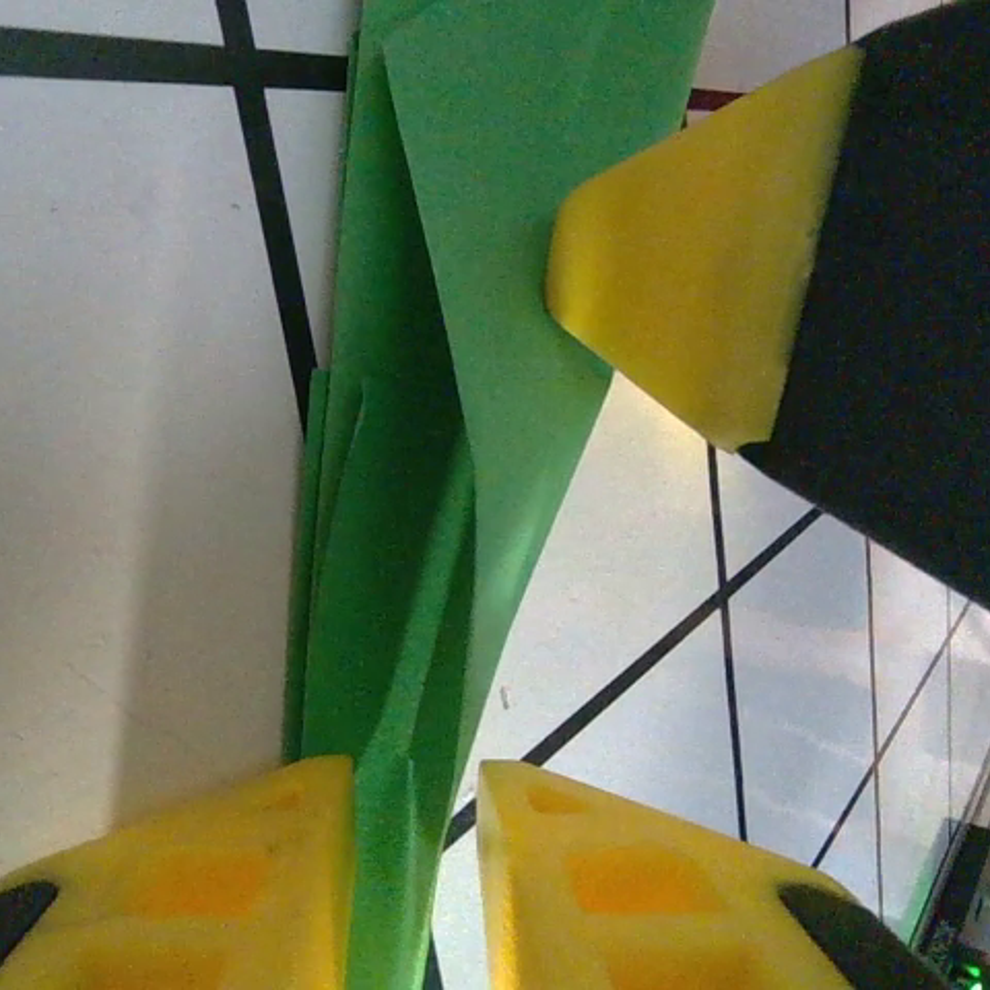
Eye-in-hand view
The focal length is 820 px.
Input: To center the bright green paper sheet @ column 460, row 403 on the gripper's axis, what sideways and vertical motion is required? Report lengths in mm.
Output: right 6 mm, then up 38 mm
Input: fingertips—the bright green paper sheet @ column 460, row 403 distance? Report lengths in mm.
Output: 47 mm
